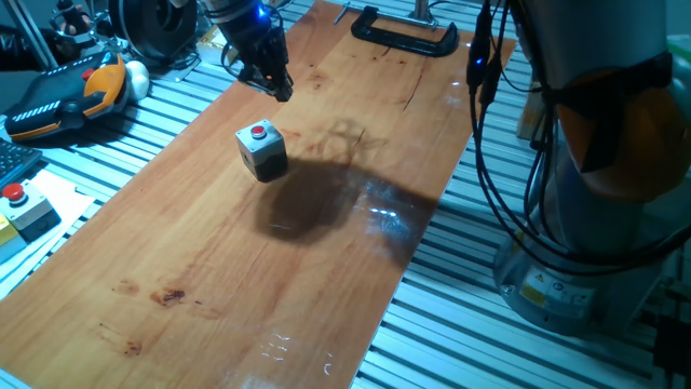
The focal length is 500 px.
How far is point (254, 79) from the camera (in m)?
0.759
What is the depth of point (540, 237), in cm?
69.5
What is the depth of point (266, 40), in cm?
78.0
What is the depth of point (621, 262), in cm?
66.0
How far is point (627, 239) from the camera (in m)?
0.650
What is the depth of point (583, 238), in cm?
65.5
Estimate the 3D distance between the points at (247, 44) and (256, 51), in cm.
2.6
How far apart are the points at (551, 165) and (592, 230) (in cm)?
10.7
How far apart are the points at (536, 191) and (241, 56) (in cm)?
48.1
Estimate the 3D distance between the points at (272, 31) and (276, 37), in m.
0.020
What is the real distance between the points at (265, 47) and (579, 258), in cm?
55.3
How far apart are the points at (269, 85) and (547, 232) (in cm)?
47.2
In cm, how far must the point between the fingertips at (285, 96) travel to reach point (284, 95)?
2.0
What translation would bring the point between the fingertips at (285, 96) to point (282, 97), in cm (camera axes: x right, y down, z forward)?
-0.3, 0.6, -2.0
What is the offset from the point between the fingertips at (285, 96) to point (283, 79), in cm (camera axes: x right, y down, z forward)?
-0.1, -2.4, -2.3
